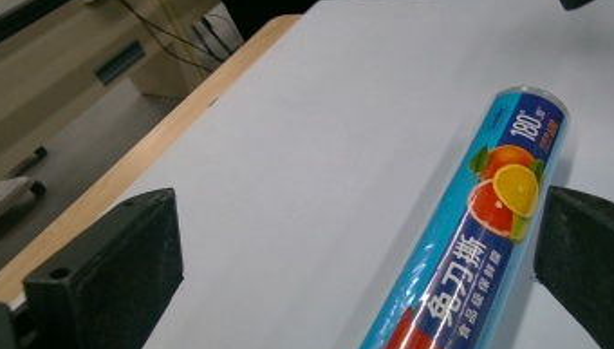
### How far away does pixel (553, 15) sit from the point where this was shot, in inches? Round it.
~16in

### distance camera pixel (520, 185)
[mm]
~224mm

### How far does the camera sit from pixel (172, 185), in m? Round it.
~0.42m

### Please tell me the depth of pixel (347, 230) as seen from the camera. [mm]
~302mm

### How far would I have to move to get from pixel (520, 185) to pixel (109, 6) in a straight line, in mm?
~1525mm

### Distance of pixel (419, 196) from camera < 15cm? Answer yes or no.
No

